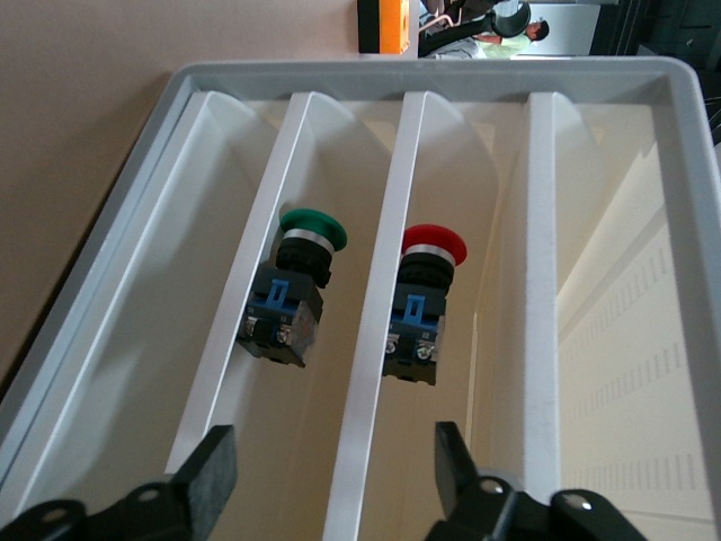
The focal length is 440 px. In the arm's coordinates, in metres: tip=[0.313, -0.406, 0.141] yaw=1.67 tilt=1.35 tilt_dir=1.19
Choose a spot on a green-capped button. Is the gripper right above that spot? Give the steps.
Green-capped button: at (304, 283)
Where the gripper would land: (336, 440)
Gap right in the image ~ 0.063 m (as if seen from straight overhead; perspective puts the point's pixel left of the landing spot)
Gap up in the image ~ 0.027 m
Image right, in the arm's axes = (cos(yaw), sin(yaw)) = (cos(1.67), sin(1.67)) = (-0.099, 0.995)
Image up, in the arm's axes = (-sin(yaw), cos(yaw)) = (-0.995, -0.099)
Move = gap right * image right + gap up * image up = 0.063 * (-0.099, 0.995) + 0.027 * (-0.995, -0.099) = (-0.033, 0.060) m
New position = tip + move = (0.313, -0.406) + (-0.033, 0.060) = (0.280, -0.346) m
Length of the move = sqrt((-0.033)**2 + 0.060**2) = 0.068 m
Lined up (within 0.02 m)? 0.068 >= 0.02, so no
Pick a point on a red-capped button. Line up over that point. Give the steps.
Red-capped button: at (429, 294)
Where the gripper would land: (336, 440)
Gap right in the image ~ 0.076 m
Gap up in the image ~ 0.020 m
Image right, in the arm's axes = (cos(yaw), sin(yaw)) = (cos(1.67), sin(1.67)) = (-0.099, 0.995)
Image up, in the arm's axes = (-sin(yaw), cos(yaw)) = (-0.995, -0.099)
Move = gap right * image right + gap up * image up = 0.076 * (-0.099, 0.995) + 0.020 * (-0.995, -0.099) = (-0.027, 0.074) m
New position = tip + move = (0.313, -0.406) + (-0.027, 0.074) = (0.286, -0.332) m
Length of the move = sqrt((-0.027)**2 + 0.074**2) = 0.079 m
Lined up to begin with (within 0.02 m)? 0.079 >= 0.02, so no
